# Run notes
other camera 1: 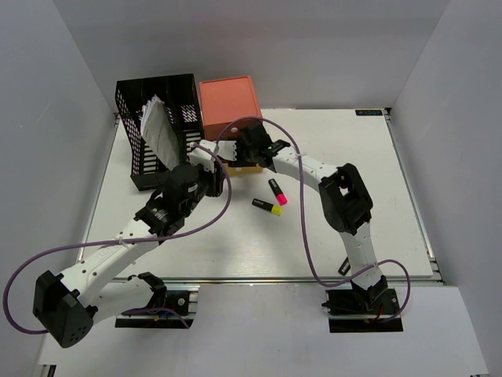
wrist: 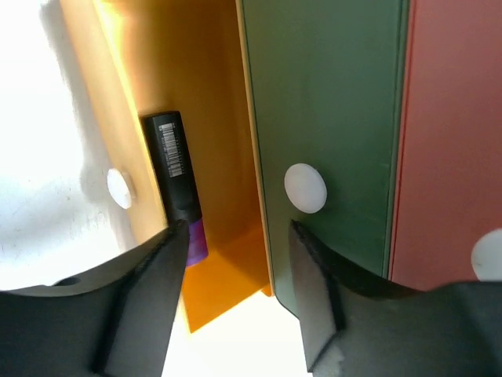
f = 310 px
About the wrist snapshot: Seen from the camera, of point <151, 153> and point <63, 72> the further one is point <151, 153>.
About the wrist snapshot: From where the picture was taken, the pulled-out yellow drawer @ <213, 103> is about 8.4 inches away.
